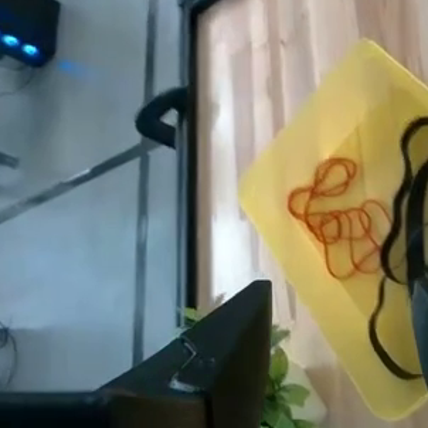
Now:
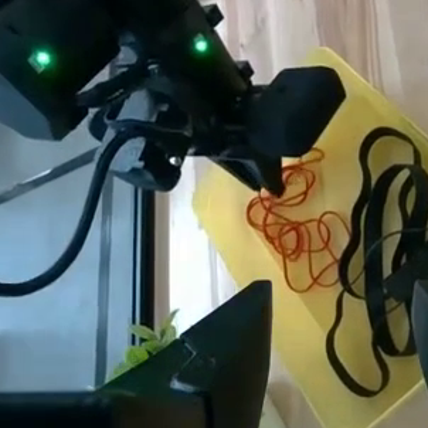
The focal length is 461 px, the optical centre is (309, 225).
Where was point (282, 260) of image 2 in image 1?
[323, 247]
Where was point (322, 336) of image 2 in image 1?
[364, 321]
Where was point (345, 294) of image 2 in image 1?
[386, 279]
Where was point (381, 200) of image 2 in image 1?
[423, 188]
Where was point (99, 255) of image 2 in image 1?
[135, 257]
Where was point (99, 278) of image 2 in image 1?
[136, 279]
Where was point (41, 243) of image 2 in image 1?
[81, 240]
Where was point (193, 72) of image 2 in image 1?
moved
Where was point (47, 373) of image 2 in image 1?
[86, 365]
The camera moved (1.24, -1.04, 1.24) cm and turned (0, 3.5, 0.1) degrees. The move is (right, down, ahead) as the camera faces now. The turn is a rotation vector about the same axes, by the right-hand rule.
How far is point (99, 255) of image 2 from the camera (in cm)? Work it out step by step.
Match in image 1: (135, 257)
Lens distortion: small
Without the rotation = (135, 257) rotated by (0, -3.5, -0.1) degrees = (102, 258)
Parallax in x = 102 − 99 = 3 px, too small to triangulate
Depth by eye ≈ 206.4 cm
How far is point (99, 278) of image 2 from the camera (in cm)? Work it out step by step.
Match in image 1: (136, 279)
Lens distortion: small
Without the rotation = (136, 279) rotated by (0, -3.5, -0.1) degrees = (103, 281)
Parallax in x = 103 − 99 = 4 px, too small to triangulate
Depth by eye ≈ 203.4 cm
